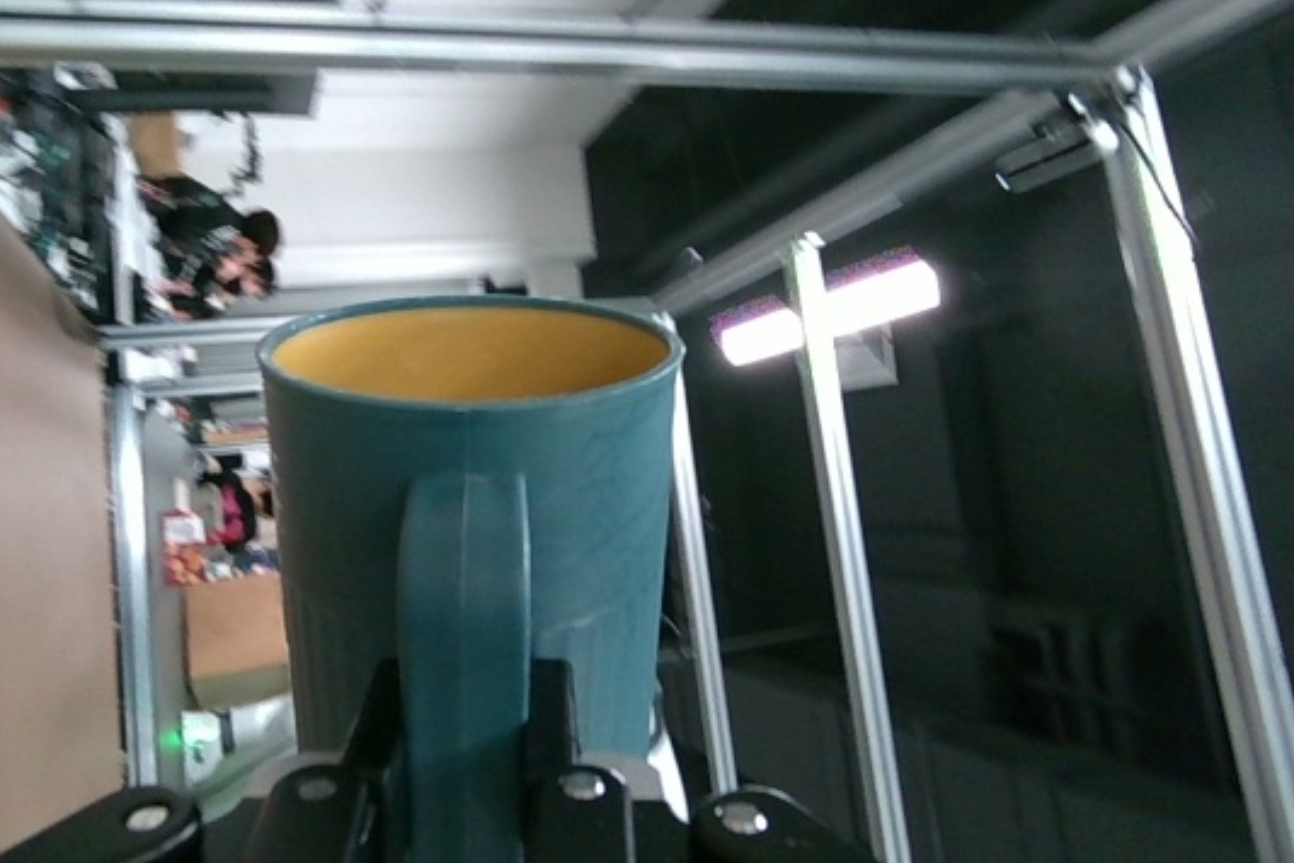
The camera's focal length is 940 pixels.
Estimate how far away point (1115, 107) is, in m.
0.96
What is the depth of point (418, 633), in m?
0.12
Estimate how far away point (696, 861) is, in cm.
10.8
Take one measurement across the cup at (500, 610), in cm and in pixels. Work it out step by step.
Actual size ≈ 6.5 cm
Opposite edges: (287, 610), (657, 610)
Size in the image = 657 - 287 = 370 px
